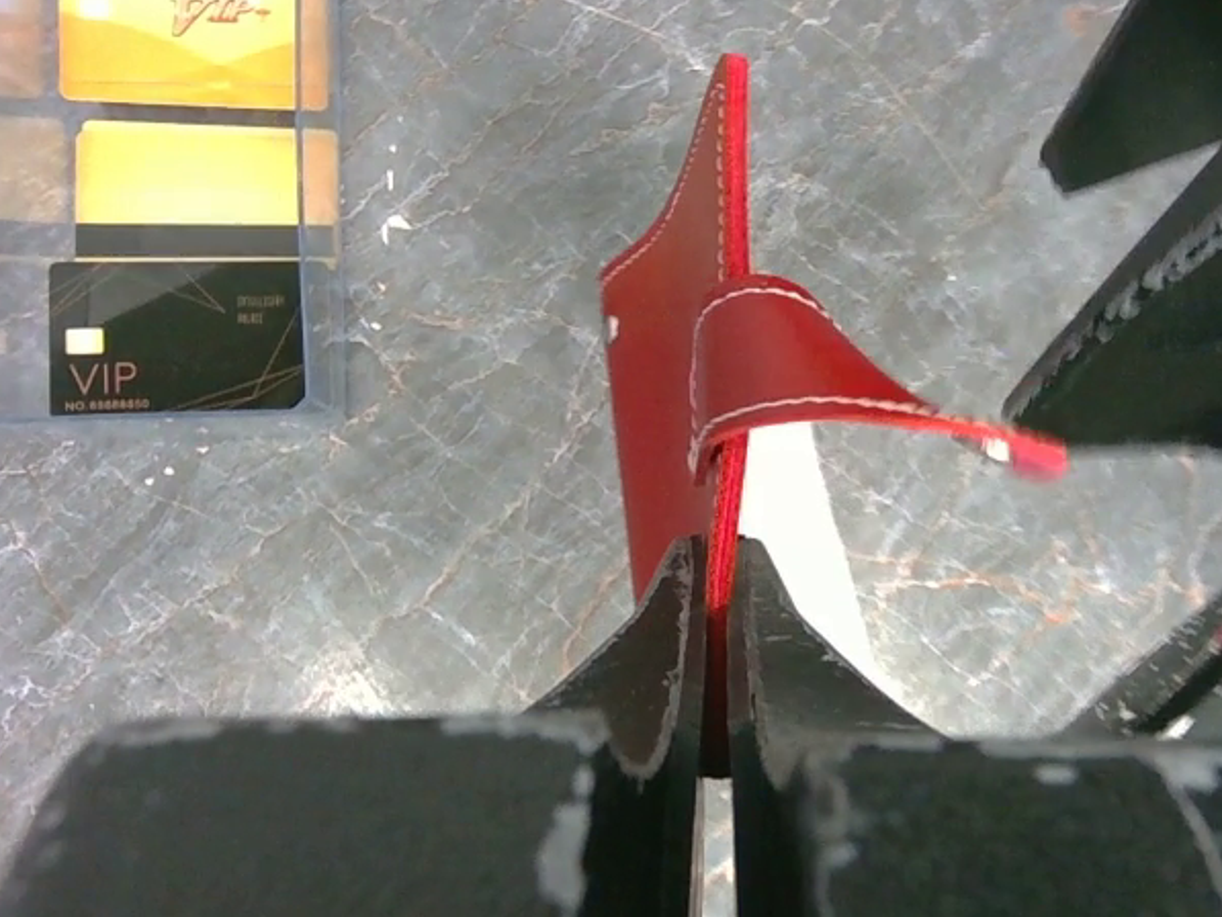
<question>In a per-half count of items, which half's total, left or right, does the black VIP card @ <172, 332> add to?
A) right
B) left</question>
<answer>B</answer>
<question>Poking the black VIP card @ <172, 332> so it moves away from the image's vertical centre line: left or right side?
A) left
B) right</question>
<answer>B</answer>
